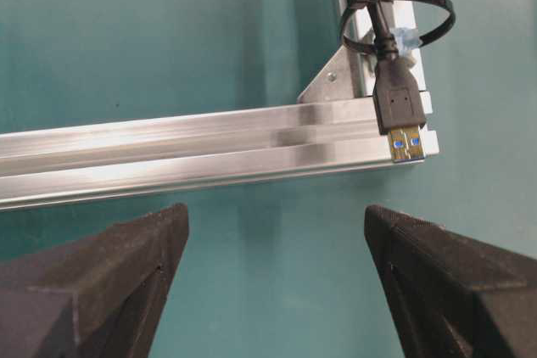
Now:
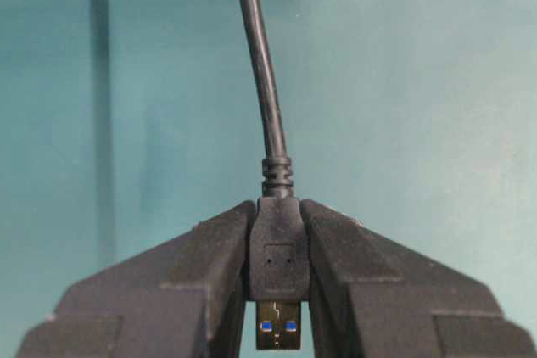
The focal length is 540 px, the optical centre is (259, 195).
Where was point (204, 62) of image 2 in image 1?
[316, 238]
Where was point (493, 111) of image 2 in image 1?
out of view
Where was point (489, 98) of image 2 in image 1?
out of view
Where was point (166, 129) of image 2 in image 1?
[287, 294]
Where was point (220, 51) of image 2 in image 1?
[328, 229]
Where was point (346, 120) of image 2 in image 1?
hidden
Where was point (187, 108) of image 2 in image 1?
[303, 276]
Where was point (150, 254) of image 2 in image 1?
on the gripper
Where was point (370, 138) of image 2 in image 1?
hidden
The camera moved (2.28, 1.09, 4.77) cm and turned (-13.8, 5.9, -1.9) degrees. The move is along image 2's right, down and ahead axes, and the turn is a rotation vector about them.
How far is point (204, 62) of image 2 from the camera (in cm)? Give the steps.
Match in image 1: (316, 238)
Lens distortion: small
Without the rotation = (316, 238) rotated by (13.8, -5.9, 1.9) degrees = (261, 108)
Shift in x = 261 - 204 = 57 px
Pixels from centre = 261 - 259 = 2 px
Depth = (focal length * move right - pixels from centre * move ahead) / shift = (540 * 2.28 - 2 * 4.77) / 57 = (1231.2 - 9.54) / 57 = 1221.66 / 57 = 21.4 cm
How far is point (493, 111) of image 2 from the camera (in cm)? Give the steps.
Match in image 1: out of view, so can't triangulate
Depth by eye: about 24.0 cm
